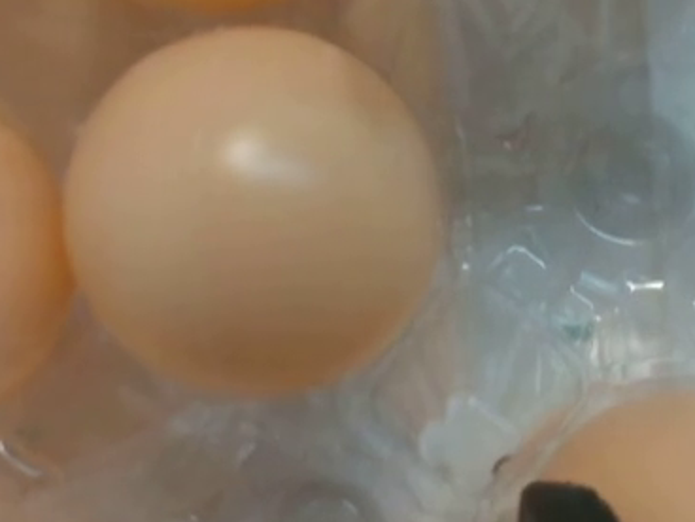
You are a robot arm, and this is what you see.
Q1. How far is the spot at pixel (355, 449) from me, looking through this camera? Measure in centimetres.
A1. 15.6 centimetres

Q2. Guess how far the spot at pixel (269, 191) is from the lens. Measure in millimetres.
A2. 114 millimetres

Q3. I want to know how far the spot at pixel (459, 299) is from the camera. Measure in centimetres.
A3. 15.7 centimetres

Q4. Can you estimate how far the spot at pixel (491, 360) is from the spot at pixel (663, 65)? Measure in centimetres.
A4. 4.7 centimetres

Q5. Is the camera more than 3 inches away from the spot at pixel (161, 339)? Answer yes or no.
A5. Yes

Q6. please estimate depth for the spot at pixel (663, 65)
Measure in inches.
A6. 6.3 inches

